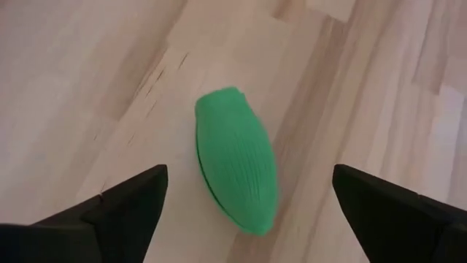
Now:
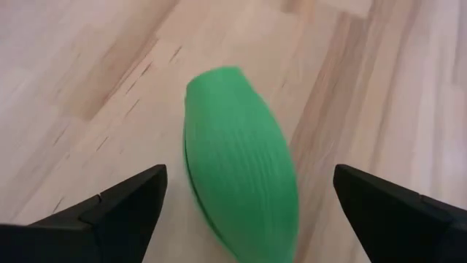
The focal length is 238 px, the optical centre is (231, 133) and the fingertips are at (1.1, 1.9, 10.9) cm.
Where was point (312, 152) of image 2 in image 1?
[293, 142]
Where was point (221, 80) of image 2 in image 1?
[223, 101]
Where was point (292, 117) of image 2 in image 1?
[278, 115]
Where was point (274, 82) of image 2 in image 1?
[265, 85]
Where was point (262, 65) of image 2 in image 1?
[255, 69]
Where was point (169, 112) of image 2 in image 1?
[182, 111]
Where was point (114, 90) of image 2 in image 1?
[135, 94]
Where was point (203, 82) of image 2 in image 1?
[209, 101]
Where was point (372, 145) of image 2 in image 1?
[340, 136]
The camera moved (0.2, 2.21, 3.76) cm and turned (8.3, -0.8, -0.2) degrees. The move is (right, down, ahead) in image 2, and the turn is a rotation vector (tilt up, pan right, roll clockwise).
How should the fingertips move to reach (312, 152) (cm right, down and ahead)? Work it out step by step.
Match in image 1: (293, 142)
Lens distortion: small
Without the rotation = (293, 142) rotated by (-8.3, 0.8, 0.2) degrees = (298, 177)
Disparity in y = 177 - 152 = 25 px
Pixels from centre = 177 - 133 = 44 px
Depth = (focal length * move down - pixels from centre * move ahead) / disparity = (238 * 2.21 - 44 * 3.76) / 25 = (525.98 - 165.44) / 25 = 360.54 / 25 = 14.4 cm
Right of the camera = (x - centre x) * depth / focal length = (312 - 231) * 14.4 / 238 = 4.9 cm
Down from the camera = (y - centre y) * depth / focal length = (152 - 133) * 14.4 / 238 = 1.1 cm
From the fingertips = (right, down, depth) - fingertips = (4.9, 1.1, 14.4) - (1.1, 1.9, 10.9) = (3.8, -0.8, 3.5) cm
Would the fingertips close on that exact spot? no
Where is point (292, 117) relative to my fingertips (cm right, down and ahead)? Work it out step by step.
Match in image 1: (278, 115)
Lens distortion: small
Without the rotation = (278, 115) rotated by (-8.3, 0.8, 0.2) degrees = (281, 150)
Disparity in y = 150 - 117 = 33 px
Pixels from centre = 150 - 133 = 17 px
Depth = (focal length * move down - pixels from centre * move ahead) / disparity = (238 * 2.21 - 17 * 3.76) / 33 = (525.98 - 63.92) / 33 = 462.06 / 33 = 14.0 cm
Right of the camera = (x - centre x) * depth / focal length = (292 - 231) * 14.0 / 238 = 3.6 cm
Down from the camera = (y - centre y) * depth / focal length = (117 - 133) * 14.0 / 238 = -0.9 cm
From the fingertips = (right, down, depth) - fingertips = (3.6, -0.9, 14.0) - (1.1, 1.9, 10.9) = (2.5, -2.8, 3.1) cm
Would the fingertips close on that exact spot? no
